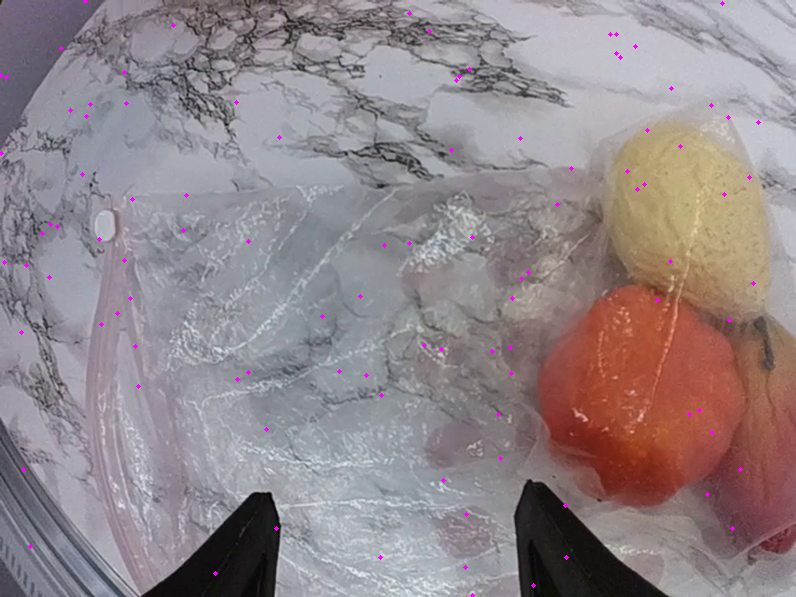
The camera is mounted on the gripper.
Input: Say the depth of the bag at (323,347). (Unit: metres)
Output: 0.204 m.
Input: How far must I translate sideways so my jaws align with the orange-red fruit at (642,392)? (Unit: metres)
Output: 0.079 m to the right.
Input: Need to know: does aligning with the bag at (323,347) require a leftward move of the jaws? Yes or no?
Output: Yes.
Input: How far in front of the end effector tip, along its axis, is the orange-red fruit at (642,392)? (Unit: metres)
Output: 0.031 m.
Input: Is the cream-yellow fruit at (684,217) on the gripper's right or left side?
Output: Right.
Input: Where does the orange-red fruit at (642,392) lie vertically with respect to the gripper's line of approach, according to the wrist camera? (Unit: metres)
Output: 0.007 m up.
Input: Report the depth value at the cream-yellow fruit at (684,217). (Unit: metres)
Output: 0.125 m.
